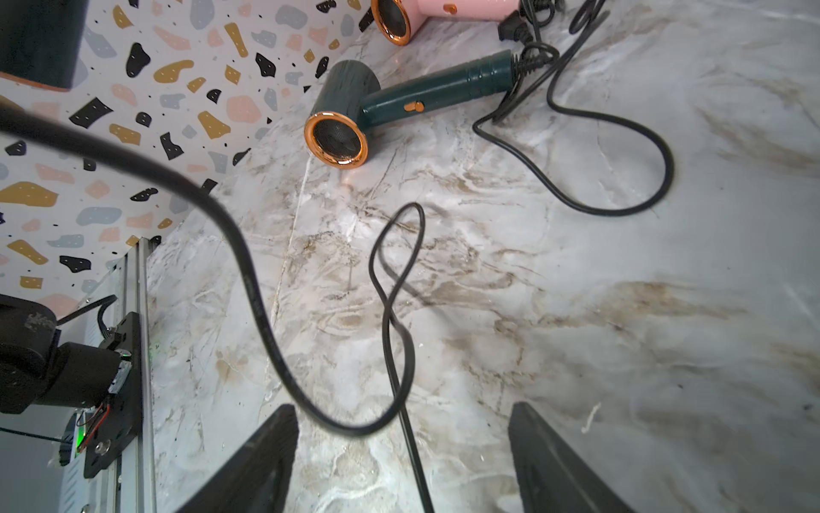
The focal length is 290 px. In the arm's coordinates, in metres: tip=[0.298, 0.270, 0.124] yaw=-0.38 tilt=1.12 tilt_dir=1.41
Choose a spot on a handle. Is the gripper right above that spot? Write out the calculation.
Handle: pixel (482, 77)
Going straight down, the gripper lands at: (478, 442)
Gap right in the picture ≈ 0.054 m
Gap up in the picture ≈ 0.281 m
Picture right, in the arm's axes = (cos(yaw), sin(yaw)) = (cos(-0.38), sin(-0.38)) = (0.929, -0.371)
Picture up, in the arm's axes = (-sin(yaw), cos(yaw)) = (0.371, 0.929)
Move = gap right · picture right + gap up · picture up = 0.054 · (0.929, -0.371) + 0.281 · (0.371, 0.929) = (0.154, 0.241) m
Target = tip + move = (0.298, 0.270) + (0.154, 0.241) = (0.452, 0.511) m
Length of the move = √(0.154² + 0.241²) = 0.286 m
Lined up (within 0.02 m)? 0.286 ≥ 0.02, so no
